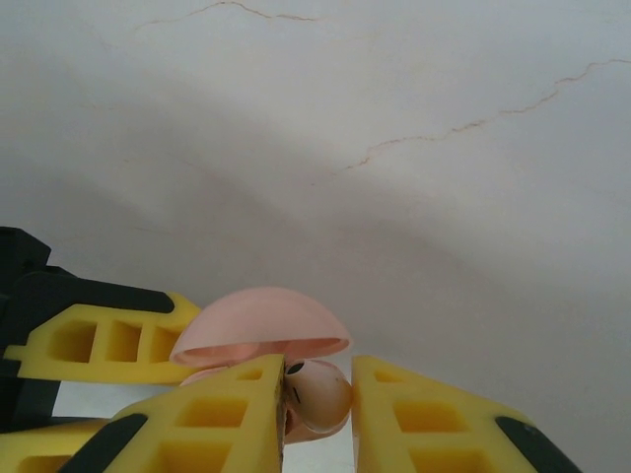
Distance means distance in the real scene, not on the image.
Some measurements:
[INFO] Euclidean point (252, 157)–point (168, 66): 9.5 cm.
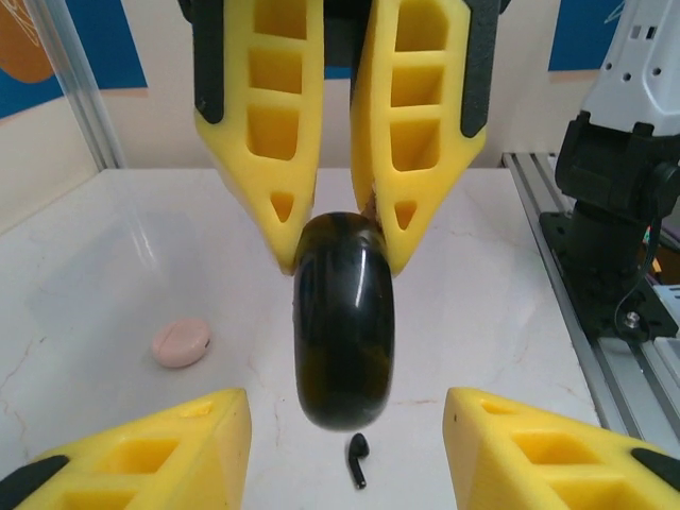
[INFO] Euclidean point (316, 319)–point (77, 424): 32.8 cm.
